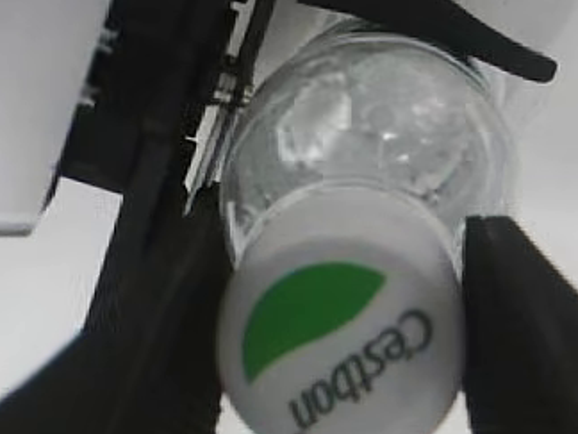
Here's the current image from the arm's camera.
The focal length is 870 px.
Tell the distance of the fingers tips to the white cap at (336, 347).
The separation between the fingertips and the white cap at (336, 347) measures 1.8cm.
